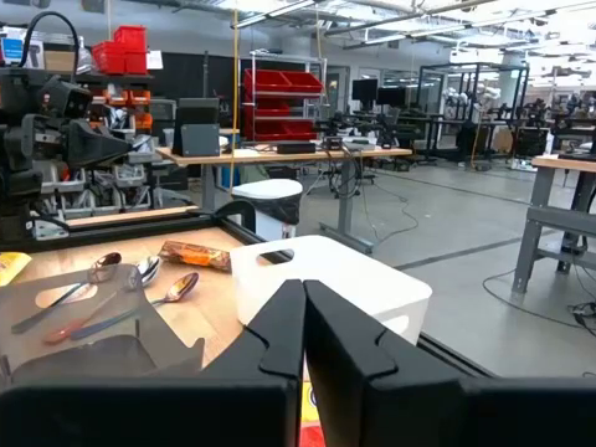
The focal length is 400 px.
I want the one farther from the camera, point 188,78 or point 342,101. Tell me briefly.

It would be point 342,101.

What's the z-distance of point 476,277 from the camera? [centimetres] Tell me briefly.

Around 285 centimeters.

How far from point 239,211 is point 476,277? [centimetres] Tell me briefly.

Around 244 centimeters, point to point.

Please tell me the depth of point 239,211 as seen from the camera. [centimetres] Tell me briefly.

Point 239,211 sits about 85 centimeters away.

